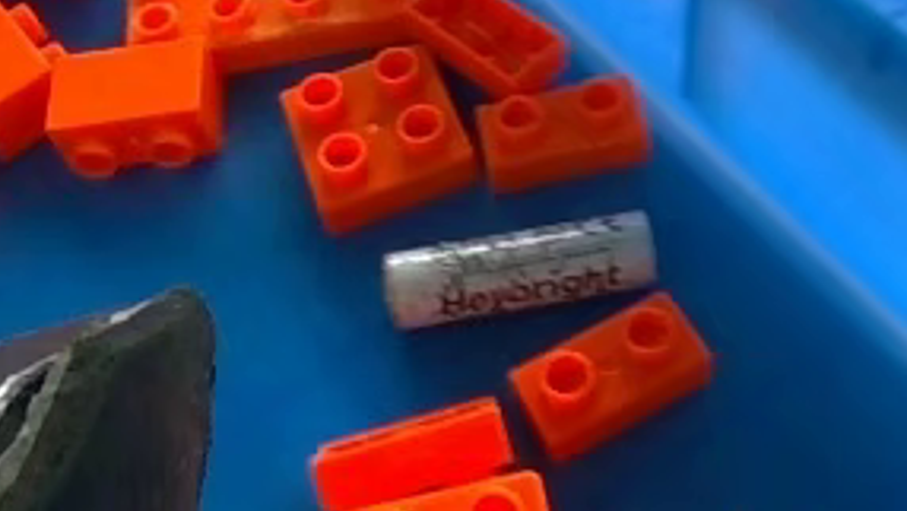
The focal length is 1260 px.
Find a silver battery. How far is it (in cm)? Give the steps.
Pixel: (572, 261)
Endpoints: (384, 294), (650, 248)
Span in pixels = √((650 - 384)² + (294 - 248)²) = 270 px
Real span ≈ 4.4 cm
Distance = focal length × real span / span in pixels = 1260 × 4.4 / 270 = 20.5 cm
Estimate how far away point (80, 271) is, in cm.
22.5
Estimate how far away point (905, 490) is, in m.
0.179
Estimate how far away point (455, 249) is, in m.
0.206
